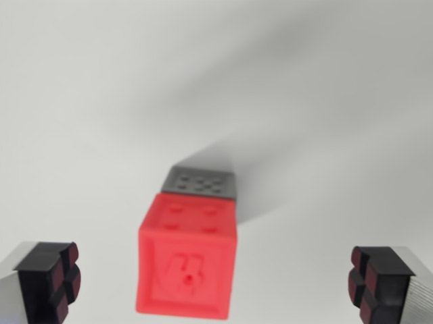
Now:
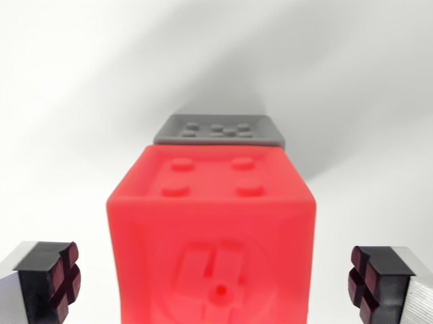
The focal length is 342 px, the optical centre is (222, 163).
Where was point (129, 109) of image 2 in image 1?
[145, 159]
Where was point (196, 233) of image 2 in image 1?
[179, 248]
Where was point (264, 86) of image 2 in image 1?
[234, 154]
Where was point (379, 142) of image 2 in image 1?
[306, 196]
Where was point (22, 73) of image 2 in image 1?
[78, 131]
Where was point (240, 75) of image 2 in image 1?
[219, 146]
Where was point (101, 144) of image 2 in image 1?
[123, 180]
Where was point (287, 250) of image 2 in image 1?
[222, 261]
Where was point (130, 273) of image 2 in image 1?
[145, 265]
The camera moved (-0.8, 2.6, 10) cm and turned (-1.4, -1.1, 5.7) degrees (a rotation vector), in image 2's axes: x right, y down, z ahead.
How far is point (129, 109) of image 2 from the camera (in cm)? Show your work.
Match in image 1: (145, 159)
Lens distortion: small
With the camera's turn undone = (145, 159) rotated by (1.4, 1.1, -5.7) degrees = (151, 158)
Parallax in y = 158 - 109 = 49 px
Pixels from centre = 158 - 163 = -5 px
Depth = (focal length * move down - pixels from centre * move ahead) / parallax = (342 * 2.6 - (-5) * 10) / 49 = (889.2 - (-50)) / 49 = 939.2 / 49 = 19.2 cm
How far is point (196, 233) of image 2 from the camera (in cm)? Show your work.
Match in image 1: (179, 248)
Lens distortion: small
With the camera's turn undone = (179, 248) rotated by (1.4, 1.1, -5.7) degrees = (194, 243)
Parallax in y = 243 - 233 = 10 px
Pixels from centre = 243 - 163 = 80 px
Depth = (focal length * move down - pixels from centre * move ahead) / parallax = (342 * 2.6 - 80 * 10) / 10 = (889.2 - 800) / 10 = 89.2 / 10 = 8.9 cm
